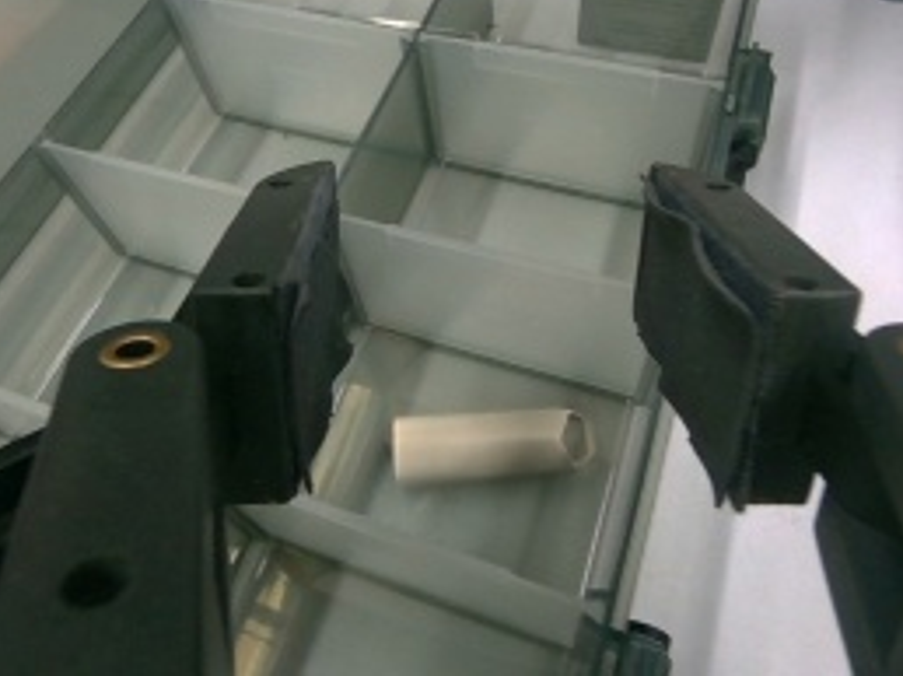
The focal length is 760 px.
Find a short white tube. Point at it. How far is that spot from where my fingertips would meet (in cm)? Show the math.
Where the fingertips would meet: pixel (508, 269), depth ≈ 11.2 cm
Short white tube: pixel (495, 450), depth ≈ 14.6 cm
Ahead = object depth − fingertip depth = 14.6 − 11.2 = 3.4 cm
Right of the fingertips ≈ 0.1 cm
Down from the fingertips ≈ 3.5 cm
Total distance = √(ahead² + right² + down²) = √(3.4² + 0.1² + 3.5²) = 4.9 cm
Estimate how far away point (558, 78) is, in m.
0.159
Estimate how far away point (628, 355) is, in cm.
14.3
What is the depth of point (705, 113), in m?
0.149
